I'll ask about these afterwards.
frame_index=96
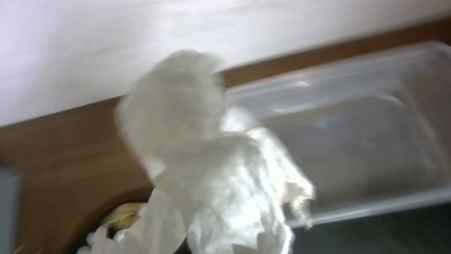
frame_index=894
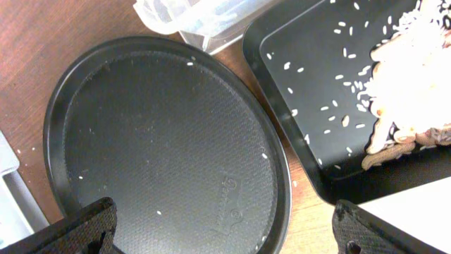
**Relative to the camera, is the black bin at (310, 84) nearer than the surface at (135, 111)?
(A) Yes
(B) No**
(A) Yes

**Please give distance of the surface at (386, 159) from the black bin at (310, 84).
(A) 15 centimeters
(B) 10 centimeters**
(B) 10 centimeters

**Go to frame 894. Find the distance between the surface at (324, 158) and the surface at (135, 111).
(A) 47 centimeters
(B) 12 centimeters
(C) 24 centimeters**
(C) 24 centimeters

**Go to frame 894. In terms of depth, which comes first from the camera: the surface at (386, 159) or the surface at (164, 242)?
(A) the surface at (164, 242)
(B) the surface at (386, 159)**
(B) the surface at (386, 159)

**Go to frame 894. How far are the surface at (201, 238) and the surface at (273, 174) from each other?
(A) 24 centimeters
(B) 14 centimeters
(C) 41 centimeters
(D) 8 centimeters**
(B) 14 centimeters

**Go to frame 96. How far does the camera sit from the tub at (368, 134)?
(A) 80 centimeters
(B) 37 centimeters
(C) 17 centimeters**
(B) 37 centimeters

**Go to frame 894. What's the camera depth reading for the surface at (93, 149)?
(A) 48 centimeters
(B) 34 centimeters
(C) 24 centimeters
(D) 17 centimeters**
(B) 34 centimeters

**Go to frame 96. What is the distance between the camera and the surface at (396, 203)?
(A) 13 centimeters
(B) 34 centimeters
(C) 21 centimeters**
(B) 34 centimeters

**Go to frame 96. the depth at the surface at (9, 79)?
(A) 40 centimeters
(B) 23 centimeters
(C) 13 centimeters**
(A) 40 centimeters

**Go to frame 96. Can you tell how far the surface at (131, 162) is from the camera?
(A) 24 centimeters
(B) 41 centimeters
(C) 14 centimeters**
(B) 41 centimeters

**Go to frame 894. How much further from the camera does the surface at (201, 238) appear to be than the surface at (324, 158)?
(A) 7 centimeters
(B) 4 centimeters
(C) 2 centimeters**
(A) 7 centimeters

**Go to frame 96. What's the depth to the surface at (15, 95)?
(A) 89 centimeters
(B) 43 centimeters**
(B) 43 centimeters

